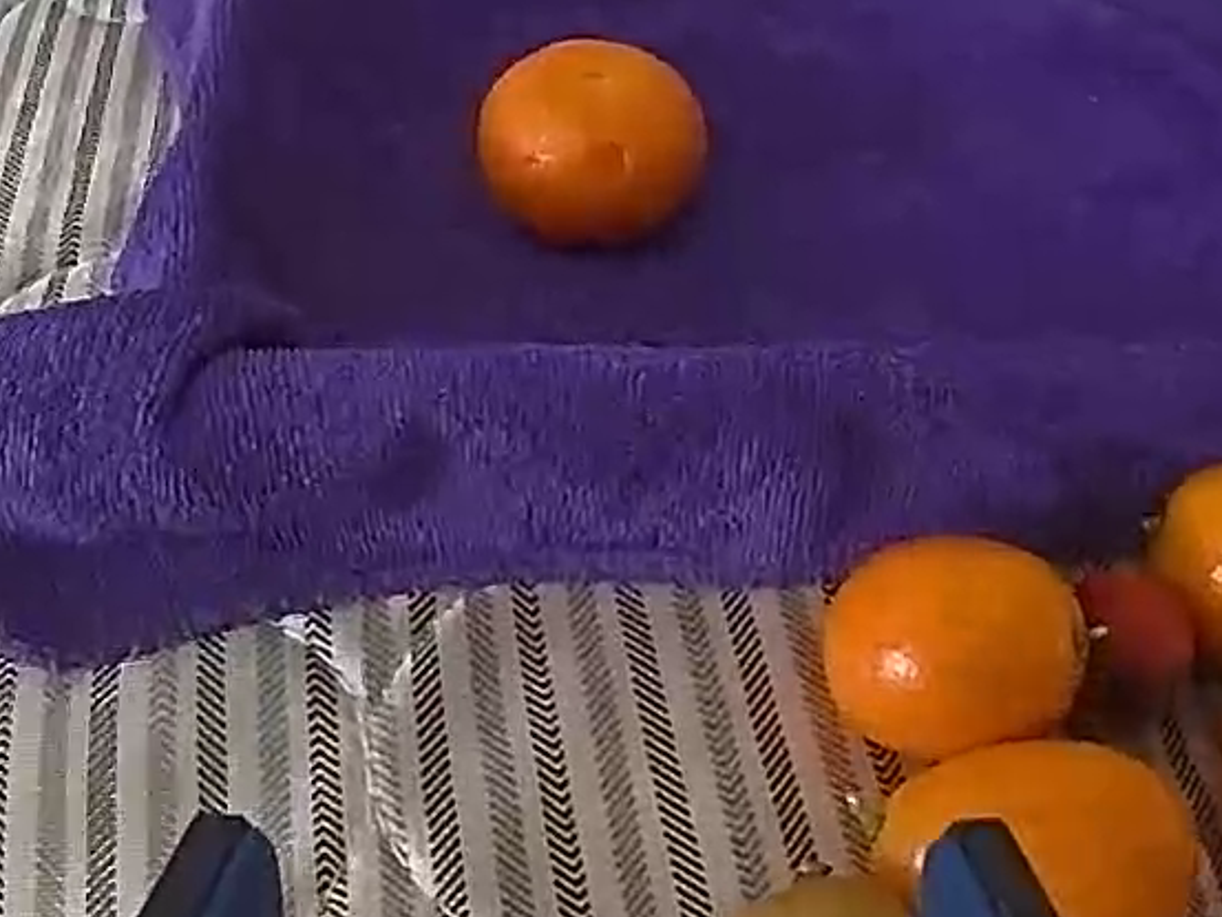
**Question:** If the camera wanted to lean toward the purple towel @ <1068, 206>, which way would it lean, right or left?
**Answer:** right

**Question:** If a robot misplaced the large orange @ <946, 646> onto the small orange @ <591, 138>'s location, which direction in the image fixes it, right or left?
**Answer:** right

**Question:** Suppose the image is mirrored across its horizontal midline. Is the large orange @ <946, 646> then right or left of centre?
**Answer:** right

**Question:** Where should a robot be, right or left of the purple towel @ <1068, 206>, to push it away from the side edge of the picture it's nearest?
**Answer:** right

